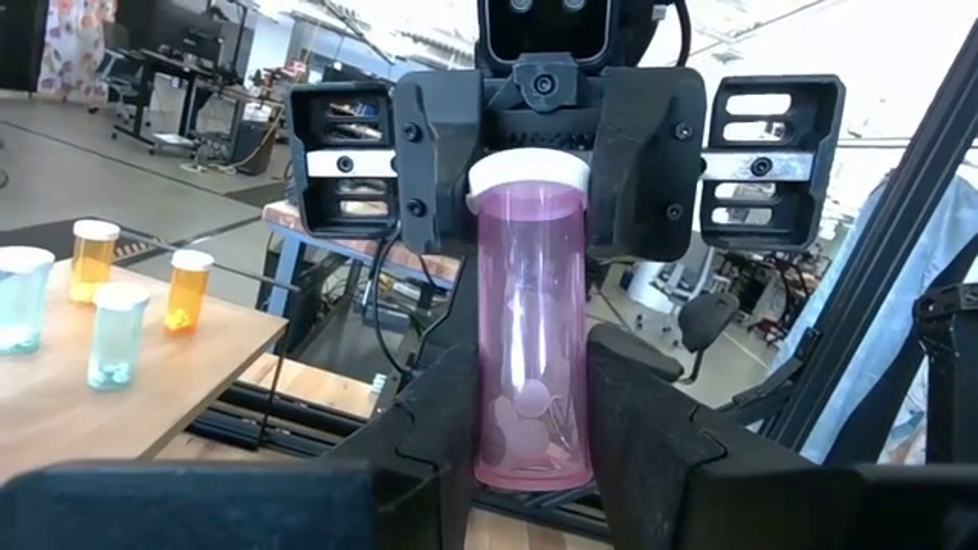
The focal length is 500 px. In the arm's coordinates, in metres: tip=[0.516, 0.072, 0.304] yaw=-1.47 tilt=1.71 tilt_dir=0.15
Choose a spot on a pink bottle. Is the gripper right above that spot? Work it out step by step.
Pink bottle: at (531, 323)
Going straight down, the gripper lands at: (538, 365)
Gap right in the picture: about -0.006 m
Gap up in the picture: about -0.009 m, ignoring height (the point only appears above the landing spot because of the viewpoint)
Picture right, in the arm's axes = (cos(yaw), sin(yaw)) = (cos(-1.47), sin(-1.47)) = (0.101, -0.995)
Picture up, in the arm's axes = (-sin(yaw), cos(yaw)) = (0.995, 0.101)
Move = gap right * picture right + gap up * picture up = -0.006 * (0.101, -0.995) + (-0.009) * (0.995, 0.101) = (-0.010, 0.005) m
Target = tip + move = (0.516, 0.072) + (-0.010, 0.005) = (0.506, 0.077) m
Length of the move = sqrt((-0.010)^2 + 0.005^2) = 0.011 m
Lined up (within 0.02 m)? 0.011 < 0.02, so yes
